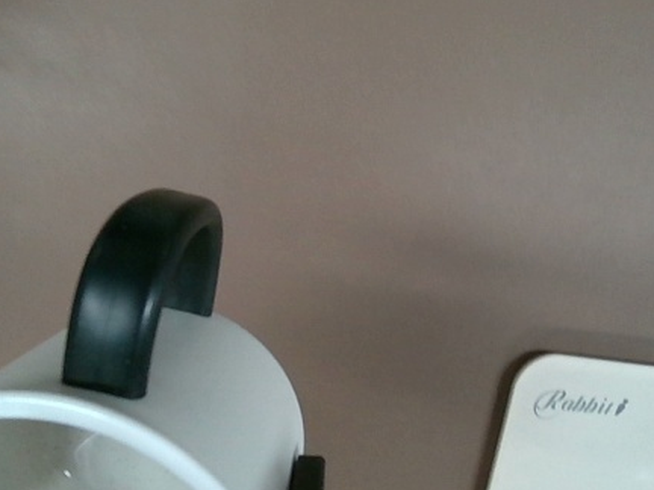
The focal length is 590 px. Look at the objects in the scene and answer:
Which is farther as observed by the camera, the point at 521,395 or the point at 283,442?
the point at 521,395

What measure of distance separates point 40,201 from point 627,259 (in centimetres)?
47.3

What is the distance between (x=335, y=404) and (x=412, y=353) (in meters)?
0.078

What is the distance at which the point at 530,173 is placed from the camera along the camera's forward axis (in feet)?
1.559

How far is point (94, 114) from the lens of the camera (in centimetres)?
43.1

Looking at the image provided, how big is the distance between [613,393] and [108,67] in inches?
19.38

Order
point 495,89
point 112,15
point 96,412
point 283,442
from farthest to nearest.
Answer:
point 495,89
point 112,15
point 283,442
point 96,412

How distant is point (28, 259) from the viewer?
1.439 feet

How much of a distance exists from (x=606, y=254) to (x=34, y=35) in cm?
47.3

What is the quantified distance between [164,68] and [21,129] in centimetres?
11.1

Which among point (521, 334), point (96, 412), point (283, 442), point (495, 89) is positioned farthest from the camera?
point (521, 334)

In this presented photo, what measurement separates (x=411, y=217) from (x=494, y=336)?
0.126m

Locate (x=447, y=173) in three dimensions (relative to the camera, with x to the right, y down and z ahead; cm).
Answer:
(9.5, -5.6, 46.7)

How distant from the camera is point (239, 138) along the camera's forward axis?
44.5 centimetres

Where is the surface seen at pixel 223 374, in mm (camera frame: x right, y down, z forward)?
(-24, 30, 134)

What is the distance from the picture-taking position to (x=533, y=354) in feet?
1.634

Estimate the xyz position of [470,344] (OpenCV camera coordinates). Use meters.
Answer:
(0.121, 0.084, 0.490)

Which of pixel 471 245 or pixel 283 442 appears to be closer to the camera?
pixel 283 442

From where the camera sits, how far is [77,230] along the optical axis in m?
0.440

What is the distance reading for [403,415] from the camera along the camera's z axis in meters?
0.492

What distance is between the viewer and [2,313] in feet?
1.449

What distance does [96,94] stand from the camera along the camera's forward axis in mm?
429

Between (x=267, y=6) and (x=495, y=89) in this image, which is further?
(x=495, y=89)
